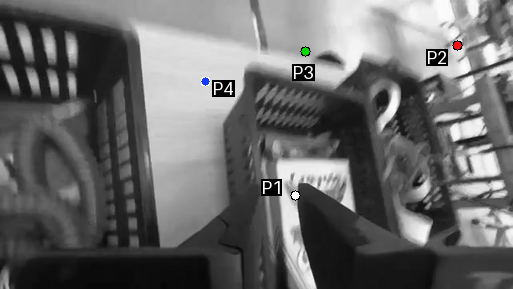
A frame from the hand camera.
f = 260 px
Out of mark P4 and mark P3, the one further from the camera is mark P3.
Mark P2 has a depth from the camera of 364 cm.
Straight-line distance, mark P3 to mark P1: 188 cm.
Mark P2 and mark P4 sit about 460 cm from each other.
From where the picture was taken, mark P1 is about 21 cm away.
